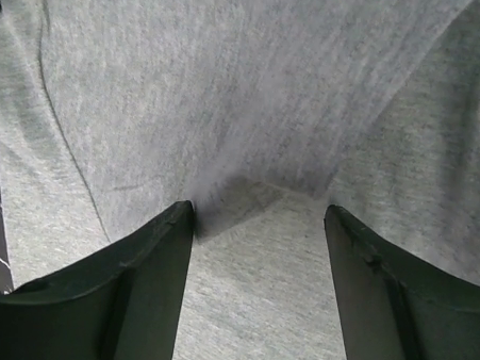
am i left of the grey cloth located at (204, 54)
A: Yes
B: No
B
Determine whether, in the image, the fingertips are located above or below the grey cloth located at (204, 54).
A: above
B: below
B
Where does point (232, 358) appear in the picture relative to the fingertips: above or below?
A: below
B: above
A
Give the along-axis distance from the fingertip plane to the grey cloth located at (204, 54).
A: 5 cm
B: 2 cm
A
